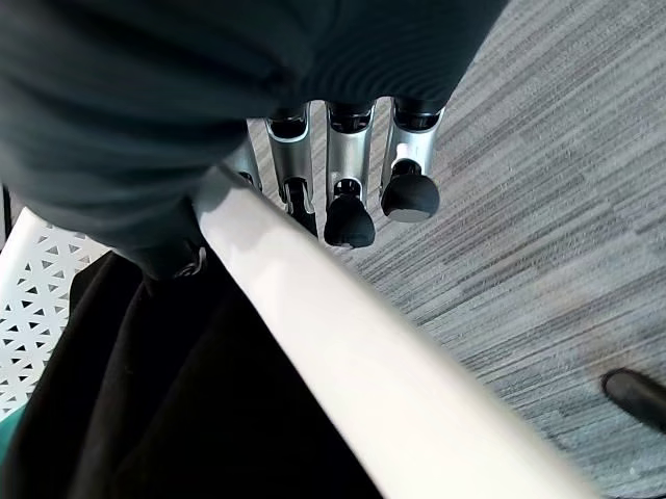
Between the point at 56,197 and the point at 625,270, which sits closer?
the point at 56,197

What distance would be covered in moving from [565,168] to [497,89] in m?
0.200

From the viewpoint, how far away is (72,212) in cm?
7.4

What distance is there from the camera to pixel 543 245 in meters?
0.601

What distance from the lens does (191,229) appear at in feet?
0.284

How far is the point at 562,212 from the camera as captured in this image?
1.925 feet

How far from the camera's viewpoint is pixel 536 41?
60.6 cm

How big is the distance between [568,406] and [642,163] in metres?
0.431

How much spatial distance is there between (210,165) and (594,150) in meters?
0.724

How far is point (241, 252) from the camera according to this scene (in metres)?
0.073

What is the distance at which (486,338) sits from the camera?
2.134 ft

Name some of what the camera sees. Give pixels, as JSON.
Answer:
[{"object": "black garment", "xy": [155, 395]}]

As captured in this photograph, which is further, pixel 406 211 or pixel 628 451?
pixel 628 451

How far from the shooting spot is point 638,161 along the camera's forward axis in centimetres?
53.3

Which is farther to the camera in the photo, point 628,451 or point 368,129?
point 628,451

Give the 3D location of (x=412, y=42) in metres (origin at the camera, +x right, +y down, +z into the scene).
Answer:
(0.020, -0.046, 0.068)

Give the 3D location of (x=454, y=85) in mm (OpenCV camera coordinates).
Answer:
(36, -48, 87)

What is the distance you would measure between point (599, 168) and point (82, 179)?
73.9 cm
